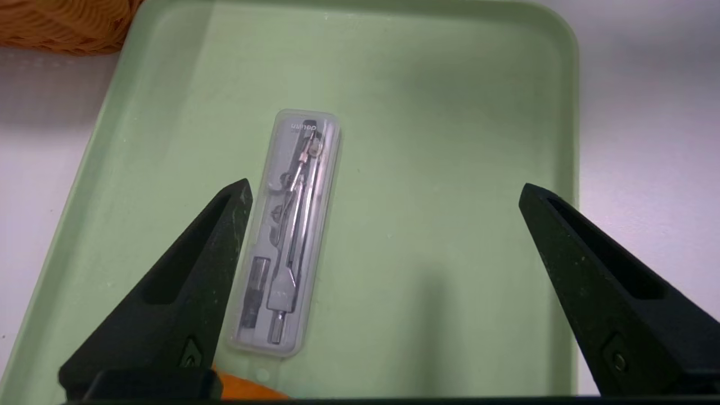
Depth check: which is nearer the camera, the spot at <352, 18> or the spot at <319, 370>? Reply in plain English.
Looks like the spot at <319, 370>.
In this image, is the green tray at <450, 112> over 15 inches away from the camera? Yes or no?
No.
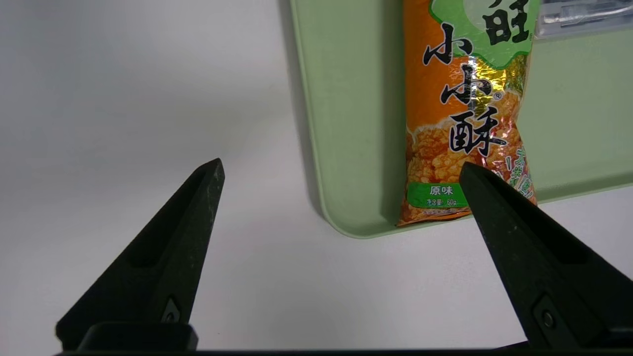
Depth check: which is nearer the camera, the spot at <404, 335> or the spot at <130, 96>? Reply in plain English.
Looks like the spot at <130, 96>.
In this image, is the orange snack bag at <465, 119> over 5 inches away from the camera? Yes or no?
Yes.
